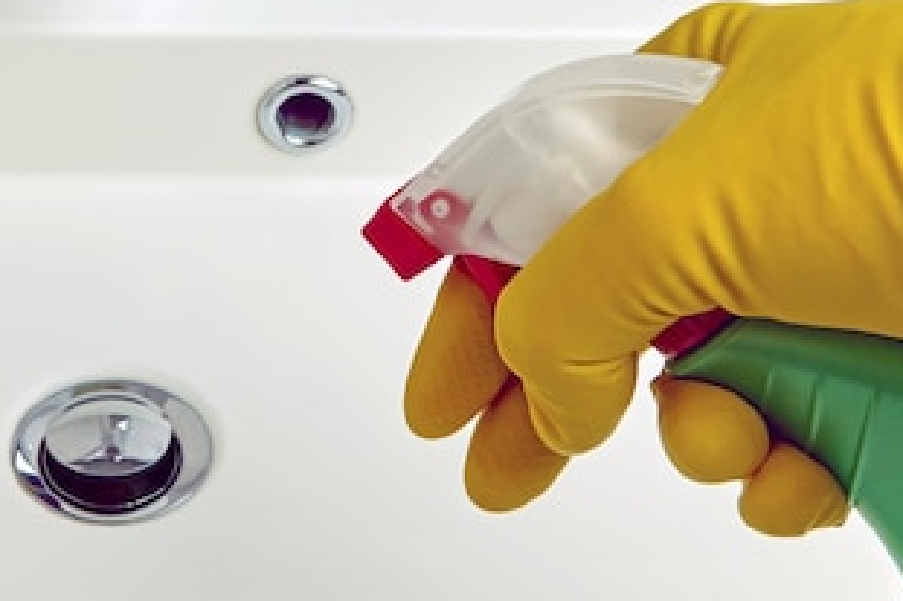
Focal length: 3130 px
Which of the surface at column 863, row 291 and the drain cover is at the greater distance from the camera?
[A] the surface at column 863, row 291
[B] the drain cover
[B] the drain cover
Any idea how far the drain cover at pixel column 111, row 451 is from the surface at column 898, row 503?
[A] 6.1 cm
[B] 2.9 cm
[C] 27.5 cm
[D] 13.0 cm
[C] 27.5 cm
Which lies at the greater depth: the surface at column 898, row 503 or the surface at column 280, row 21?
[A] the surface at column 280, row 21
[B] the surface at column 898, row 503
[A] the surface at column 280, row 21
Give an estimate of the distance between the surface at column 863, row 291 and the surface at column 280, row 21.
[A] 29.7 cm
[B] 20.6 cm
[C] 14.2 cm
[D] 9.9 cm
[A] 29.7 cm
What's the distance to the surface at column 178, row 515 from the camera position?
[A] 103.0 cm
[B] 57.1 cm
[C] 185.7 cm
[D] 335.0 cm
[A] 103.0 cm
